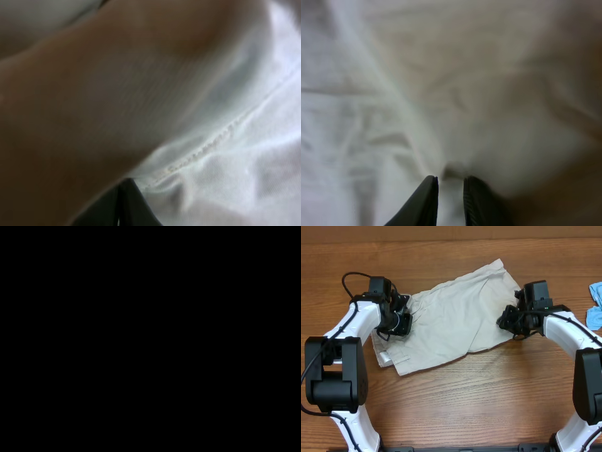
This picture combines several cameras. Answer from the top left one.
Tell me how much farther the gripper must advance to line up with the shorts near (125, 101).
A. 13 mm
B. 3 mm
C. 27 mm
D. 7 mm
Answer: C
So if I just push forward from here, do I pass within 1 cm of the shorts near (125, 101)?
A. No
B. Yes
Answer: A
